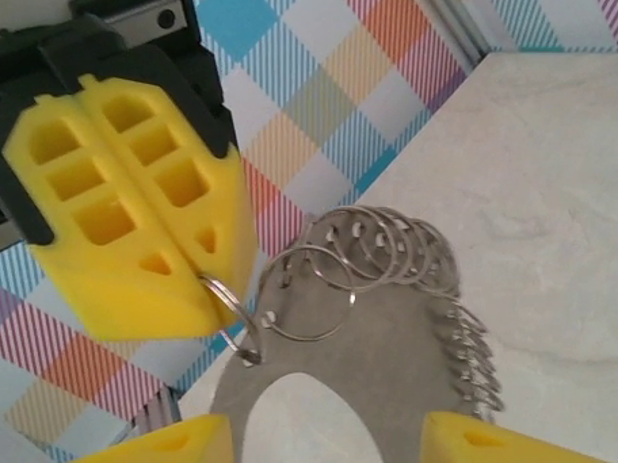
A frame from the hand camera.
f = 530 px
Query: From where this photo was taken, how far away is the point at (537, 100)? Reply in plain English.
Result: About 25.6 inches.
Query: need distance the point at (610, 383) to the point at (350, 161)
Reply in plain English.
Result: Best guess: 21.1 inches.
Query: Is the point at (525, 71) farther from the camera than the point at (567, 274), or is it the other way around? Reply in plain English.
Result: The point at (525, 71) is the more distant one.
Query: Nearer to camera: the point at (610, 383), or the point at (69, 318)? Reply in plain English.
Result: That would be the point at (610, 383).
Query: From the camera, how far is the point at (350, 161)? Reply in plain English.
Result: It's roughly 33.2 inches from the lens.
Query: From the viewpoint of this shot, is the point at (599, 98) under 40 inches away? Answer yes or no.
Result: Yes.
